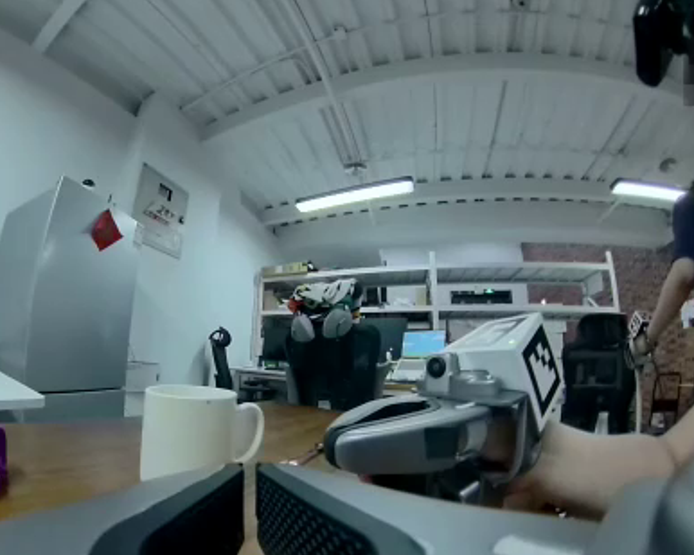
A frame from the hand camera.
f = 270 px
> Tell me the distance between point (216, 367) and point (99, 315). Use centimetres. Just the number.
107.5
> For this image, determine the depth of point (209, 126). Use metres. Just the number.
1.989
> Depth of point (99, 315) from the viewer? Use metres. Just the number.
0.749
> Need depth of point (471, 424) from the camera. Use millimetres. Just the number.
150
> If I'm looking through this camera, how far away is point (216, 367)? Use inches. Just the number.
66.5
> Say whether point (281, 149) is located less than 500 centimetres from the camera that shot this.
yes
